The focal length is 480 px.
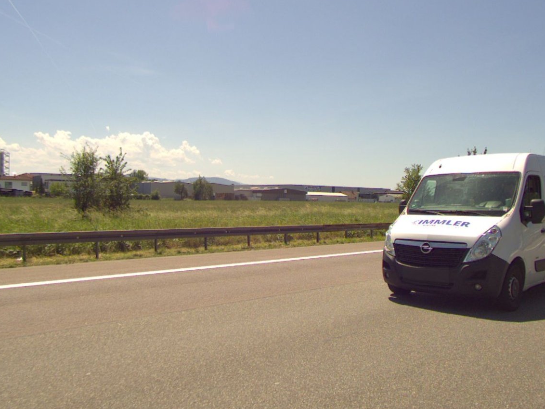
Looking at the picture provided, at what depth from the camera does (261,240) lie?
2037 centimetres

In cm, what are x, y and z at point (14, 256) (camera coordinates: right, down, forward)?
(-755, 144, 1344)

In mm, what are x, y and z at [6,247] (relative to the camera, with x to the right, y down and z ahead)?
(-7801, 1228, 13478)

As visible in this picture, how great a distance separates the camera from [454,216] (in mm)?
7925

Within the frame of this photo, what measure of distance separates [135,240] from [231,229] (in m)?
3.35

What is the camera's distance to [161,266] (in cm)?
1144

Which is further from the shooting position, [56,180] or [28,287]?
[56,180]

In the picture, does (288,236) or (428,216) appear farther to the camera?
(288,236)

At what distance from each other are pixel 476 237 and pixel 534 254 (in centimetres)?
112

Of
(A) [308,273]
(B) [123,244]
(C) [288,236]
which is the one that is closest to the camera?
(A) [308,273]

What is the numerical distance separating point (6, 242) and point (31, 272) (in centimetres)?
211

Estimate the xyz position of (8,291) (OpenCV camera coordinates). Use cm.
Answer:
(-453, 144, 787)

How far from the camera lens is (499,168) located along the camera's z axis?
8.29 m

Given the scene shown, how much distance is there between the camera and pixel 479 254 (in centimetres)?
726

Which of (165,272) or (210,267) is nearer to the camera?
(165,272)

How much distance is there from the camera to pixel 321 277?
10182 millimetres

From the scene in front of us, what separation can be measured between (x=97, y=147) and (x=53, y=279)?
11.7 meters

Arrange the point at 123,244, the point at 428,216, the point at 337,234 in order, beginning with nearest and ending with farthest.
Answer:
the point at 428,216 < the point at 123,244 < the point at 337,234

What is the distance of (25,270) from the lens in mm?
10401

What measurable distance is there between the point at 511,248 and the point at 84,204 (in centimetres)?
1692

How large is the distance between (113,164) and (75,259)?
838 centimetres

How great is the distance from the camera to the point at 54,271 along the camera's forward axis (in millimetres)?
10275

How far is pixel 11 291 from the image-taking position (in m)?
7.88
